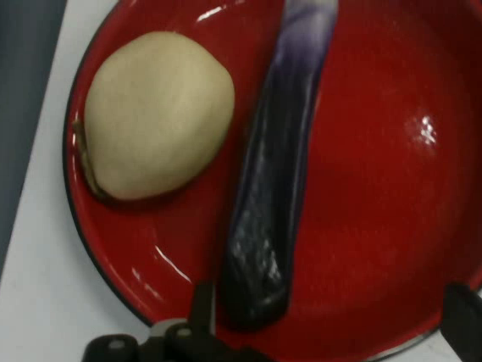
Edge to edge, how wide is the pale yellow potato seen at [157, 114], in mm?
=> 72 mm
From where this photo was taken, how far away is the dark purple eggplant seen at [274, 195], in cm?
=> 25.8 cm
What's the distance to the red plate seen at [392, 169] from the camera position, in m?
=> 0.288 m
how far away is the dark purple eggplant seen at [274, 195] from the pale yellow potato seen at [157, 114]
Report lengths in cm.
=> 7.0 cm
